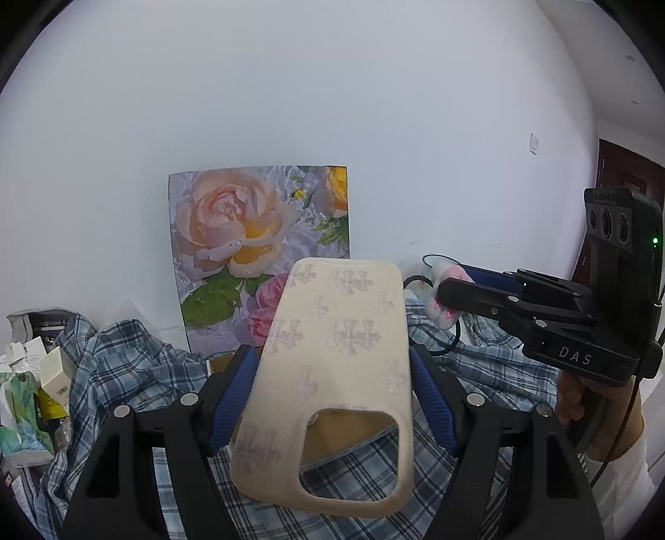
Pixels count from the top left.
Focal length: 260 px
**Question:** Is the blue plaid shirt at <125, 366> farther from the camera than the plush at <447, 316>?
**Answer:** yes

**Question:** Is the spot at pixel <424, 238> farther from the camera than the cream phone case at <333, 374>?
**Answer:** yes

**Question:** Is the spot at pixel <404, 187> farther from the camera than the spot at pixel <296, 233>?
**Answer:** yes

**Question:** Is the spot at pixel <266, 358> farther from the camera than the spot at pixel <119, 255>?
**Answer:** no

**Question:** Is the spot at pixel <280, 416> farther from the camera than the spot at pixel <445, 238>?
**Answer:** no

**Question:** Could you work out the distance between the cream phone case at <333, 374> and the plush at <447, 316> (millimeters)? Just the number.
**Answer:** 88

